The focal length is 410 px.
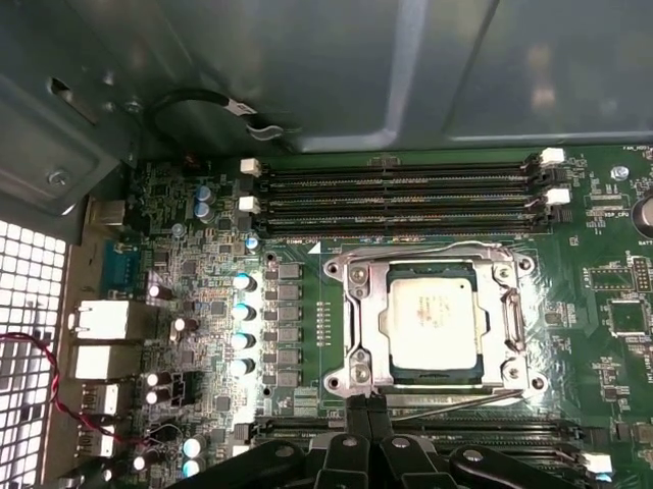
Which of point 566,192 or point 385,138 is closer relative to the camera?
point 566,192

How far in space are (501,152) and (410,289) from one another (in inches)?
3.48

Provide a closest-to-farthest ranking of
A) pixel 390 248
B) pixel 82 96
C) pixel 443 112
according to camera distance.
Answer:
pixel 82 96
pixel 443 112
pixel 390 248

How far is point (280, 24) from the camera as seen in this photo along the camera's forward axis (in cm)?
13.8

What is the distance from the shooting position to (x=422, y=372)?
188 millimetres

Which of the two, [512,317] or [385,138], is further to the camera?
[385,138]

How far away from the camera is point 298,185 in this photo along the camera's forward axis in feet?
0.698

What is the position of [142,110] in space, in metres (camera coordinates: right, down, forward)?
(-0.080, -0.062, 0.176)

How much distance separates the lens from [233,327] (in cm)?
20.3

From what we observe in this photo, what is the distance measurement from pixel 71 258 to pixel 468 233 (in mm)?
188

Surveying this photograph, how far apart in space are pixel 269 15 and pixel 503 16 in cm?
7.6

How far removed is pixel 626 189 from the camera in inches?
7.95

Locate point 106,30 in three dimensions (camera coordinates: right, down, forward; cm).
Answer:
(-7.3, -7.5, 13.4)

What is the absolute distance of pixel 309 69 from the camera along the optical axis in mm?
161

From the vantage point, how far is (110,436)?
6.76 inches

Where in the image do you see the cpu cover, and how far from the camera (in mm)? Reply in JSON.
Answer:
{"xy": [506, 321], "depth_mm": 187}

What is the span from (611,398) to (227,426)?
0.179 metres

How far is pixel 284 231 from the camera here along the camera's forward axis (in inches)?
8.25
